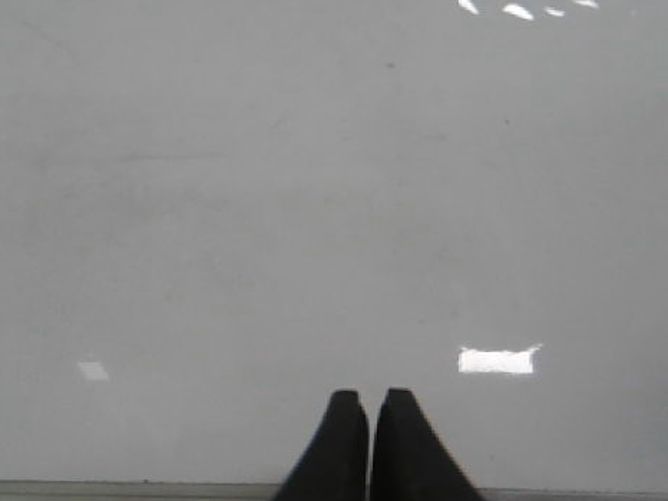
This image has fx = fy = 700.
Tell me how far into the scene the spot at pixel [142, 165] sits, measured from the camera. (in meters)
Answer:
Somewhere near 0.194 m.
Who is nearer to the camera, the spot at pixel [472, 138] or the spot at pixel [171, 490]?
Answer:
Looks like the spot at pixel [171, 490].
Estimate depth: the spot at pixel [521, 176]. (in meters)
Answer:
Roughly 0.185 m.
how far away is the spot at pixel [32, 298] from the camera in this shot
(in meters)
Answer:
I'd say 0.190 m.
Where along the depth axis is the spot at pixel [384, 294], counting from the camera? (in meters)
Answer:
Roughly 0.184 m from the viewpoint.
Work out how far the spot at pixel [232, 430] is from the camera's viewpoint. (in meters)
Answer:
It's roughly 0.179 m from the lens.
